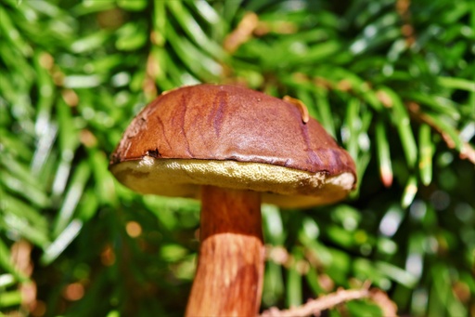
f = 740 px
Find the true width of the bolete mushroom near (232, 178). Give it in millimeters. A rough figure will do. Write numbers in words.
fifty-six millimetres
